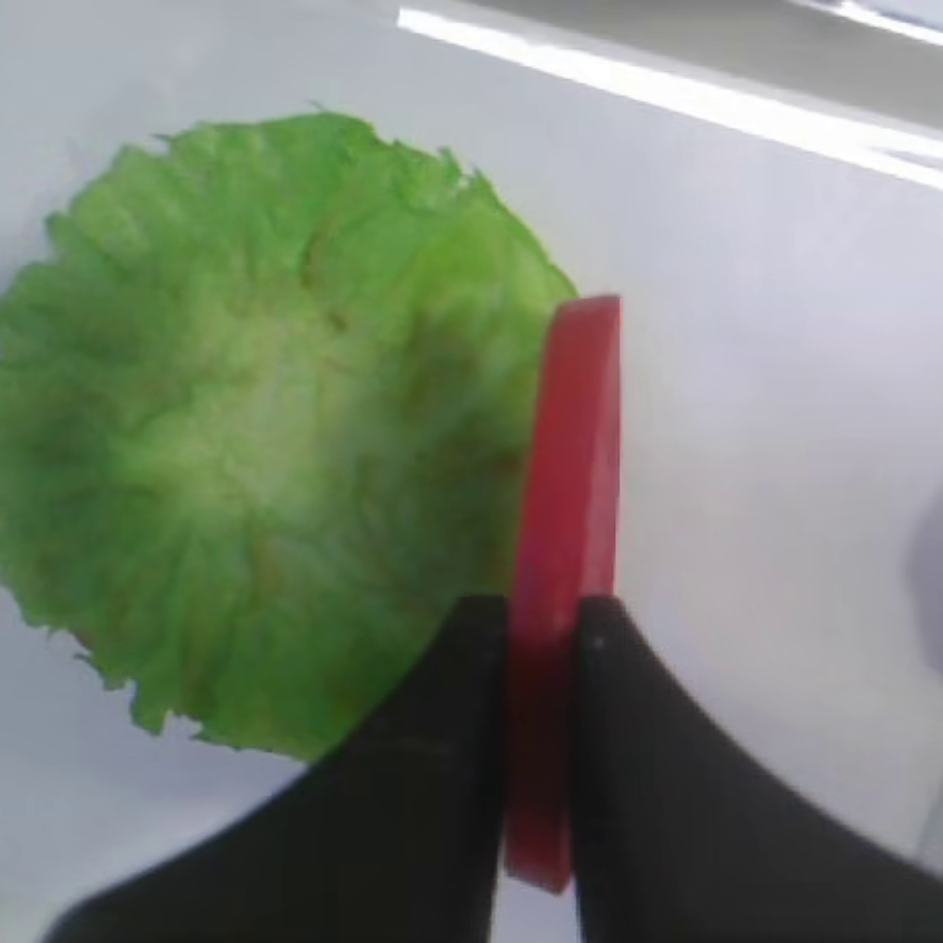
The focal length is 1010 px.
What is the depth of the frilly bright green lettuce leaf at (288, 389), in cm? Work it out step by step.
Actual span ≈ 11.6 cm
Edge pixels: (68, 629), (483, 180)
Span in pixels = √((483 − 68)² + (629 − 180)²) = 611 px
Depth = focal length × actual span ÷ span in pixels = 1010 × 11.6 ÷ 611 = 19.2 cm
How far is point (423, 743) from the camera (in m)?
0.083
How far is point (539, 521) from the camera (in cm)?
11.1
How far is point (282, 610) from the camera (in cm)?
19.5
